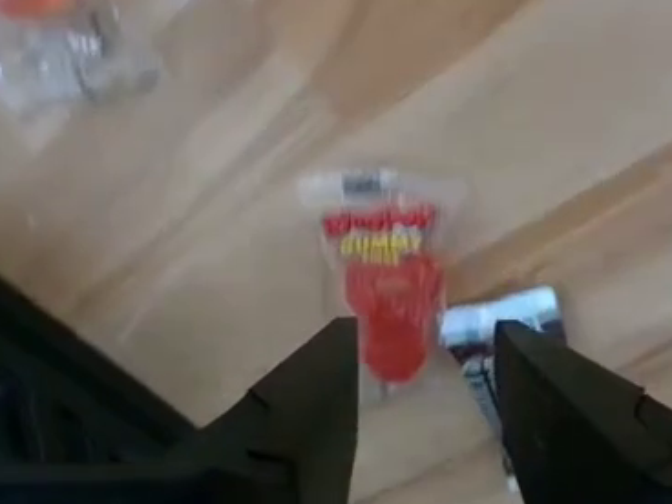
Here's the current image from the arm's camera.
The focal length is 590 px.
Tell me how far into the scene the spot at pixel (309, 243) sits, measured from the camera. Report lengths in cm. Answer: 15.7 centimeters
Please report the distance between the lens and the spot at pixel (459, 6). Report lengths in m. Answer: 0.117 meters
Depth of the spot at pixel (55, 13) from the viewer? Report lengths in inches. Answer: 5.1 inches
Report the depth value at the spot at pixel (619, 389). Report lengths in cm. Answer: 7.4 centimeters
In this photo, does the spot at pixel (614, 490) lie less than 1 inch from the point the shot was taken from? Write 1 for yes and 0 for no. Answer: 0
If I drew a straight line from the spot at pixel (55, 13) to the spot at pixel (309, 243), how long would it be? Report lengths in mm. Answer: 78 millimeters
